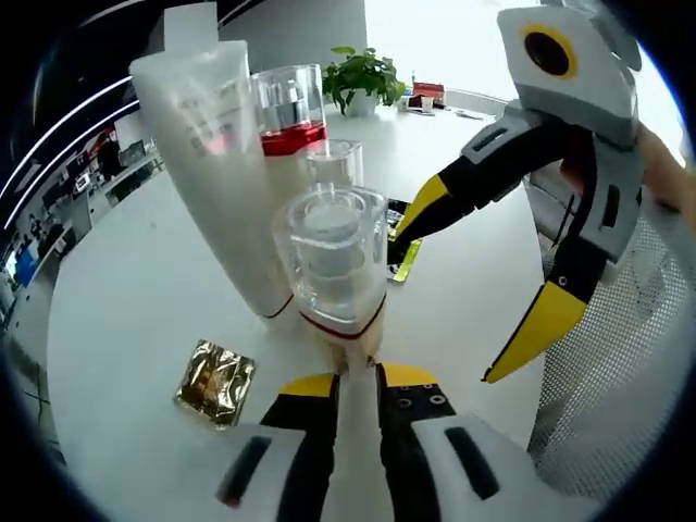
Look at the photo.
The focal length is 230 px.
Operator: How much distance separates the camera from the spot at x=282, y=345 (centimeters)?
Robot: 15.7 centimeters.
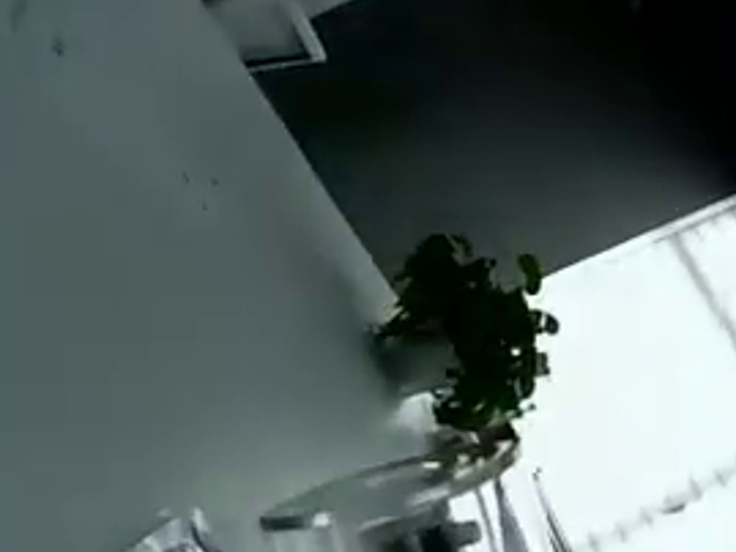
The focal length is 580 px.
Operator: How much distance separates the camera from the spot at x=69, y=310 (centimeters)?
Robot: 24.6 centimeters.
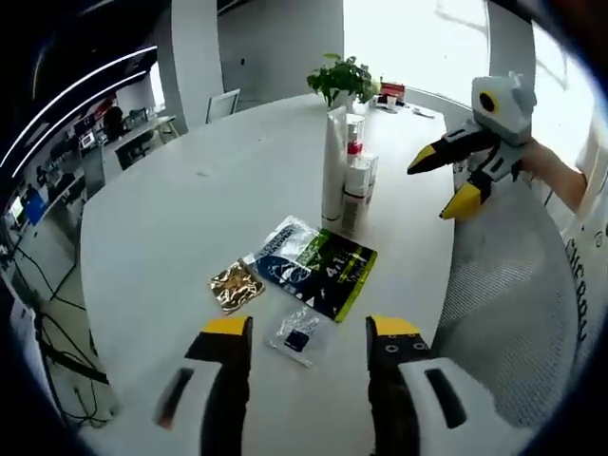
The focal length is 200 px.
Operator: How much distance separates the camera from the spot at x=177, y=259 (centimeters)?
Robot: 27.9 centimeters.
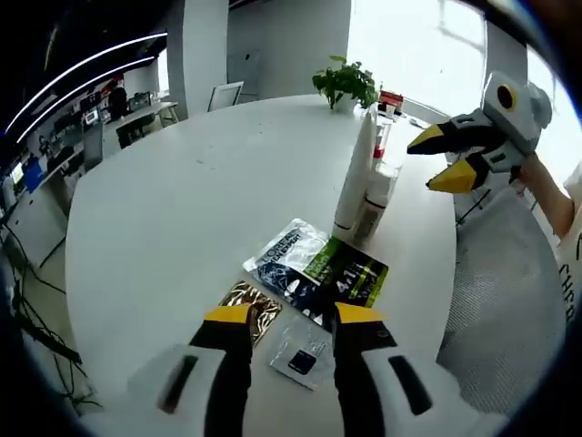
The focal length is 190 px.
Operator: How much distance separates the camera from the spot at x=370, y=323 (centimeters)?
Robot: 8.1 centimeters.
